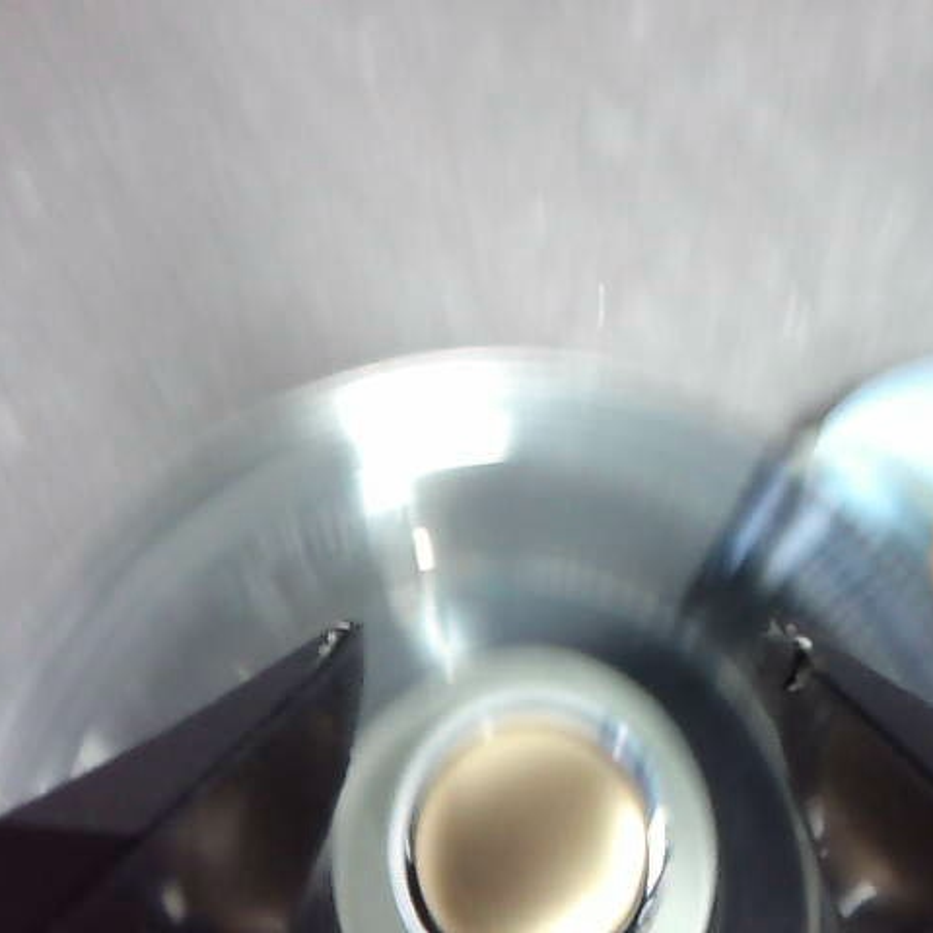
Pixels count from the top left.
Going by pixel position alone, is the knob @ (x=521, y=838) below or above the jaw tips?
In the picture, the knob @ (x=521, y=838) is below the jaw tips.
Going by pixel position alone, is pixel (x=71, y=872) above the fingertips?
No.
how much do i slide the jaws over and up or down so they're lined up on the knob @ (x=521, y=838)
Shift 0.7 cm to the left and 3.5 cm down.
